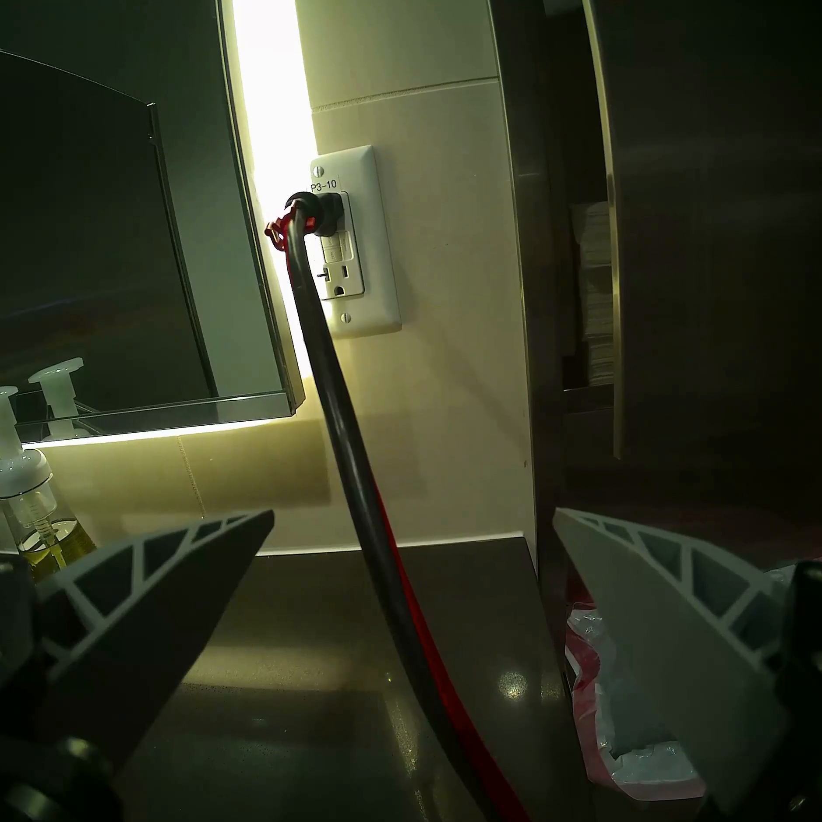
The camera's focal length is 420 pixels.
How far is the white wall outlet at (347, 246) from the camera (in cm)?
27.5
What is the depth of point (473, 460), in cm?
32.9
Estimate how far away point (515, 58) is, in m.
0.236
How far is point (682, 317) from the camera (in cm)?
28.3
